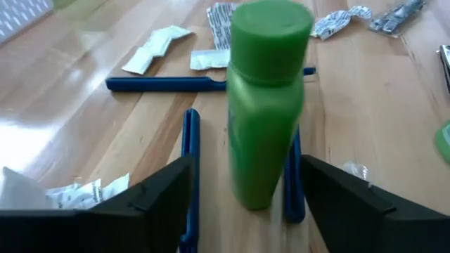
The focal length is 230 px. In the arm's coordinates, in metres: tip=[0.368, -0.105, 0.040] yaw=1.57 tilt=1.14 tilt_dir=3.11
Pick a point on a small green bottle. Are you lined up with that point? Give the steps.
Small green bottle: pixel (264, 105)
Spot straight below the gripper: (247, 168)
Gap right in the image ≈ -0.002 m
Gap up in the image ≈ -0.015 m (as if seen from straight overhead; perspective puts the point's pixel above the landing spot)
Image right, in the arm's axes = (cos(yaw), sin(yaw)) = (cos(1.57), sin(1.57)) = (0.001, 1.000)
Image up, in the arm's axes = (-sin(yaw), cos(yaw)) = (-1.000, 0.001)
Move = gap right × image right + gap up × image up = -0.002 × (0.001, 1.000) + (-0.015) × (-1.000, 0.001) = (0.015, -0.002) m
Target = tip + move = (0.368, -0.105) + (0.015, -0.002) = (0.383, -0.107) m
Distance to move = √(0.015² + (-0.002)²) = 0.015 m
Lined up (within 0.02 m)? 0.015 < 0.02, so yes
